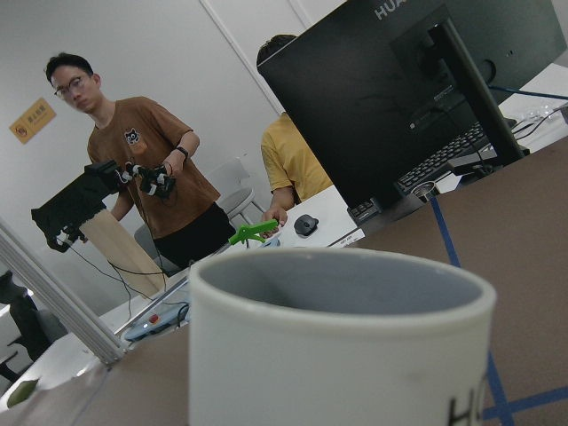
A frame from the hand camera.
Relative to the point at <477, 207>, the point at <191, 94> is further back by 2039 mm.
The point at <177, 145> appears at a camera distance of 1992 mm.
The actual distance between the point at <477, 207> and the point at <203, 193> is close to 1596 mm.
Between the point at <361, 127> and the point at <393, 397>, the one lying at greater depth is the point at <361, 127>.
